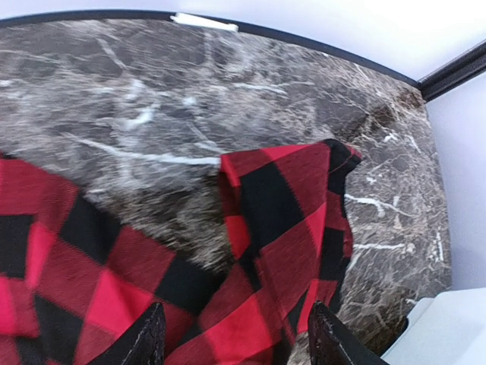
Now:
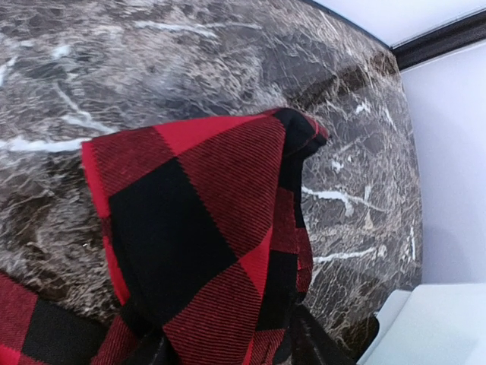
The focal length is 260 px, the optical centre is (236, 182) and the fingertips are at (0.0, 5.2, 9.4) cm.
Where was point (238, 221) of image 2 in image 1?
[305, 195]
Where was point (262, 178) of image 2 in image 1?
[318, 174]
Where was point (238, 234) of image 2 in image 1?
[306, 203]
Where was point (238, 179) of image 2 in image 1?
[305, 173]
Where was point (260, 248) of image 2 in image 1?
[318, 214]
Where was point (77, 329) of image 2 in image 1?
[198, 278]
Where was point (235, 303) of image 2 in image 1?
[302, 245]
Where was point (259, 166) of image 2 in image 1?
[316, 167]
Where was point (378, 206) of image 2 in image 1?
[405, 212]
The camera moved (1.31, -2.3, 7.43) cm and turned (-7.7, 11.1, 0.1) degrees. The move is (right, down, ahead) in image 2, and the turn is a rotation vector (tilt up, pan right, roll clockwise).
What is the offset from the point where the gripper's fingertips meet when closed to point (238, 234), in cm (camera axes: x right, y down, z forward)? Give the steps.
Match in image 1: (306, 203)
Lens distortion: small
With the camera's turn undone = (306, 203) rotated by (7.7, -11.1, -0.1) degrees = (254, 168)
Disparity in y = 168 - 234 = -66 px
Pixels from centre = 168 - 182 = -14 px
Depth = (focal length · move down - pixels from centre · move ahead) / disparity = (260 · (-2.3) - (-14) · 7.43) / (-66) = (-598 - (-104.02)) / (-66) = -493.98 / (-66) = 7.5 cm
Right of the camera = (x - centre x) · depth / focal length = (238 - 236) · 7.5 / 260 = 0.1 cm
Down from the camera = (y - centre y) · depth / focal length = (234 - 182) · 7.5 / 260 = 1.5 cm
Offset = (right, down, depth) - fingertips = (0.1, 1.5, 7.5) - (0.0, 5.2, 9.4) = (0.1, -3.7, -1.9) cm
Between the fingers? no
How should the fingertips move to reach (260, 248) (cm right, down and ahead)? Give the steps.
Match in image 1: (318, 214)
Lens distortion: small
With the camera's turn undone = (318, 214) rotated by (7.7, -11.1, -0.1) degrees = (265, 178)
Disparity in y = 178 - 248 = -70 px
Pixels from centre = 178 - 182 = -4 px
Depth = (focal length · move down - pixels from centre · move ahead) / disparity = (260 · (-2.3) - (-4) · 7.43) / (-70) = (-598 - (-29.72)) / (-70) = -568.28 / (-70) = 8.1 cm
Right of the camera = (x - centre x) · depth / focal length = (260 - 236) · 8.1 / 260 = 0.7 cm
Down from the camera = (y - centre y) · depth / focal length = (248 - 182) · 8.1 / 260 = 2.1 cm
Offset = (right, down, depth) - fingertips = (0.7, 2.1, 8.1) - (0.0, 5.2, 9.4) = (0.7, -3.1, -1.3) cm
Between the fingers? no
